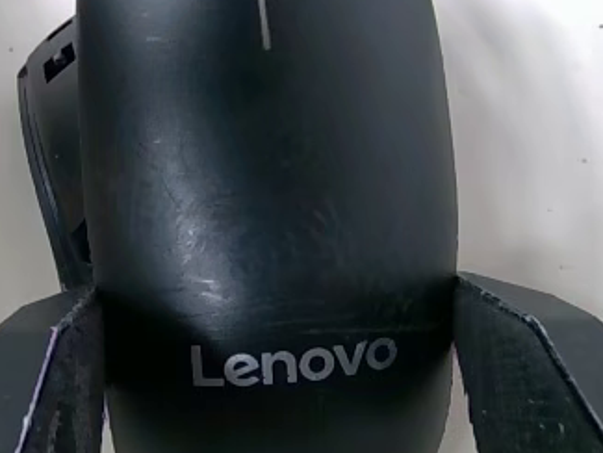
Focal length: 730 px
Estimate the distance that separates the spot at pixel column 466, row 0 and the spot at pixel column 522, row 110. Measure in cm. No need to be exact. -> Looks like 3 cm.
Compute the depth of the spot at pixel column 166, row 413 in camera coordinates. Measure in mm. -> About 91 mm from the camera.
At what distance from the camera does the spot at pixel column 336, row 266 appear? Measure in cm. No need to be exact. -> That's 9 cm.
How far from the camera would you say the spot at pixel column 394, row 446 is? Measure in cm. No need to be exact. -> It's about 9 cm away.
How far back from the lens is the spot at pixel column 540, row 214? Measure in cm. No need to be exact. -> Close to 14 cm.
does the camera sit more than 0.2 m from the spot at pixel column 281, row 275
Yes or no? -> No
